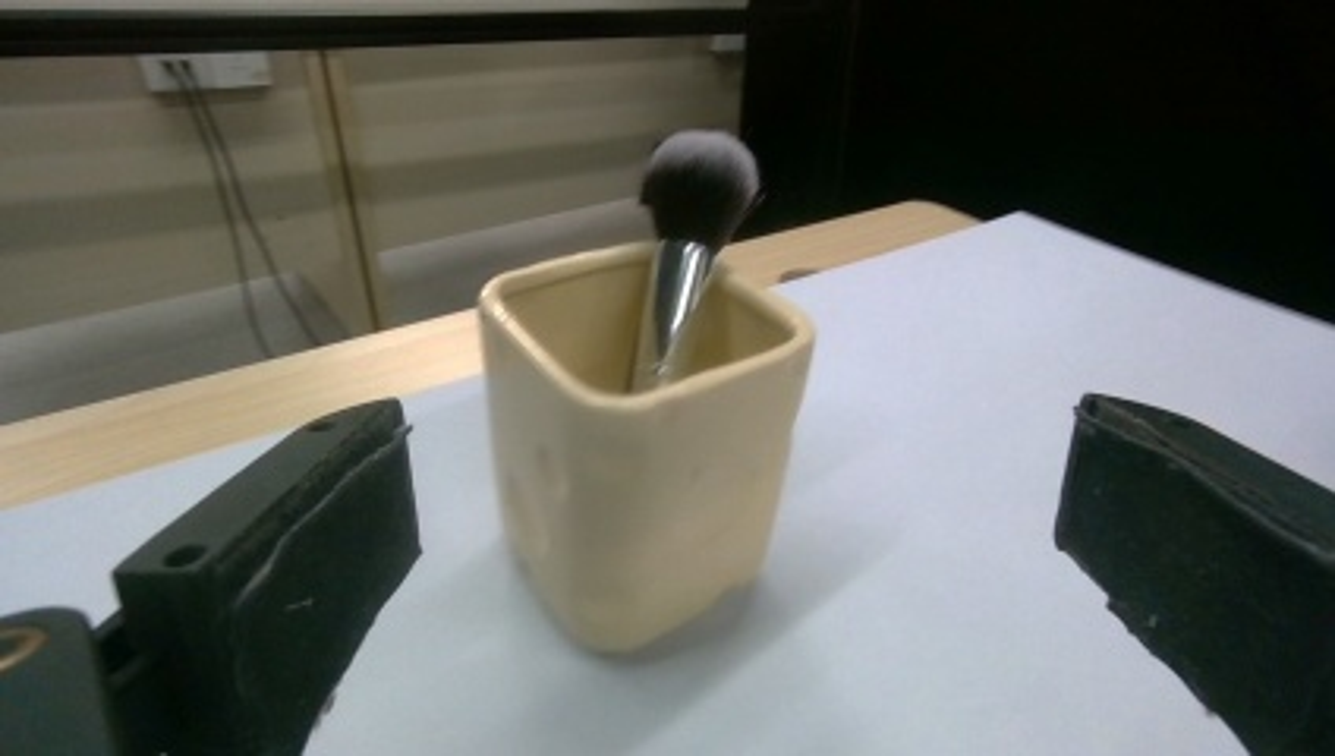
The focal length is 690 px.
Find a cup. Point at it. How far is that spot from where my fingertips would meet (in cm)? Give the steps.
Where the fingertips would meet: pixel (726, 422), depth ~ 11.4 cm
Cup: pixel (643, 458), depth ~ 17.4 cm
Forward = object depth - fingertip depth = 17.4 - 11.4 = 6.0 cm
Right of the fingertips ~ -1.6 cm
Down from the fingertips ~ 1.3 cm
Straight-line distance = sqrt(forward**2 + right**2 + down**2) = sqrt(6.0**2 + (-1.6)**2 + 1.3**2) = 6.3 cm
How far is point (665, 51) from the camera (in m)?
1.601
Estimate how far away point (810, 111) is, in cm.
136.7
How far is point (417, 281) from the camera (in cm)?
151.0
